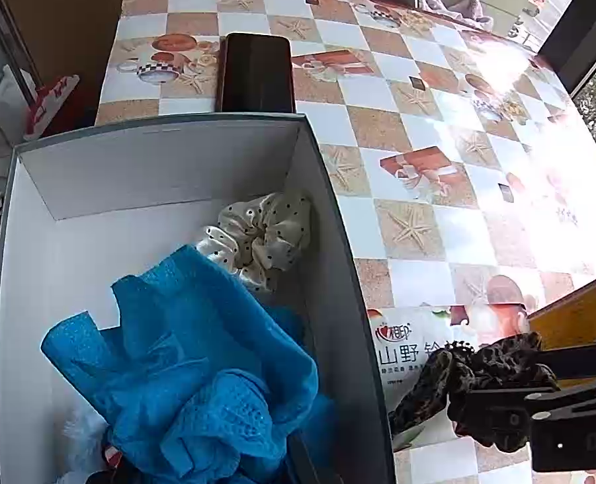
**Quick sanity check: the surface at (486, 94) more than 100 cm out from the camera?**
no

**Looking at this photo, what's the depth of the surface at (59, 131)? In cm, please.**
It's about 85.0 cm away.

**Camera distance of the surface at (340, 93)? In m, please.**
About 0.448 m.

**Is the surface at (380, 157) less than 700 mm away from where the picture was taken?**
yes

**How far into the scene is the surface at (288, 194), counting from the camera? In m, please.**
Close to 0.293 m.

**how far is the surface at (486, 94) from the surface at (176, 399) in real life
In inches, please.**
Straight line: 23.9 in.

